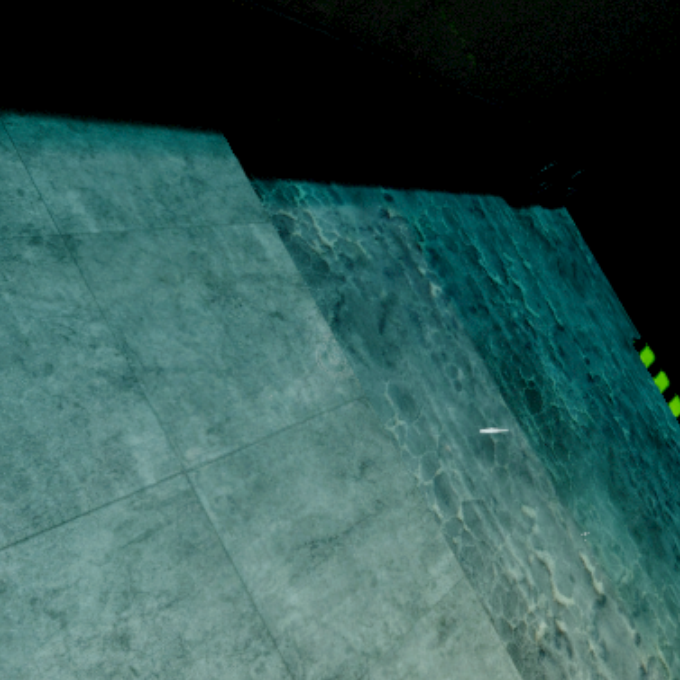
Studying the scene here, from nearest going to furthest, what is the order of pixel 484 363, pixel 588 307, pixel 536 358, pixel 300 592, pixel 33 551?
pixel 33 551, pixel 300 592, pixel 484 363, pixel 536 358, pixel 588 307

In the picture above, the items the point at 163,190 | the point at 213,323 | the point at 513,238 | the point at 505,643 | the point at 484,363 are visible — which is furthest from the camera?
the point at 513,238

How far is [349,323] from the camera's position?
15.2ft

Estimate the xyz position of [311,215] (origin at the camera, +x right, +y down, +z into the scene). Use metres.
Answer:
(-0.20, -1.02, 5.03)

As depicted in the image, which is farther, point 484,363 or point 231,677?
point 484,363

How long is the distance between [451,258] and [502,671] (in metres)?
4.22

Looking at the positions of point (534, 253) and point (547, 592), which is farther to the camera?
point (534, 253)

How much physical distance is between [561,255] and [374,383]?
548 centimetres

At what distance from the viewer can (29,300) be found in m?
2.74

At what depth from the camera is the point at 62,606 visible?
2.22 m

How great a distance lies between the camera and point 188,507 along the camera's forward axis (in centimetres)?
264

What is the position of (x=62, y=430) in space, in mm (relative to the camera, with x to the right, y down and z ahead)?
(-1106, 381, 2534)

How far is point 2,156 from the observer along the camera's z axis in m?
3.02

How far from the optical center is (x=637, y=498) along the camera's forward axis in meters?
6.37

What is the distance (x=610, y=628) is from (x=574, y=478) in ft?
4.85

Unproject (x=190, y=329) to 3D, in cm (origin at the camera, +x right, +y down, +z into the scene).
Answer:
(-73, -4, 311)

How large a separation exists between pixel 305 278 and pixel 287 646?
2.73 meters

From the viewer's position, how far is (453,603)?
317 cm

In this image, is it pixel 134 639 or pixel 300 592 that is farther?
pixel 300 592

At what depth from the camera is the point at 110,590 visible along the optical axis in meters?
2.32

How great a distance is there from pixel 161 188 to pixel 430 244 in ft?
10.7

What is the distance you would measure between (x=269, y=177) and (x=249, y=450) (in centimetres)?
270

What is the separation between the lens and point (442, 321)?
5.52m
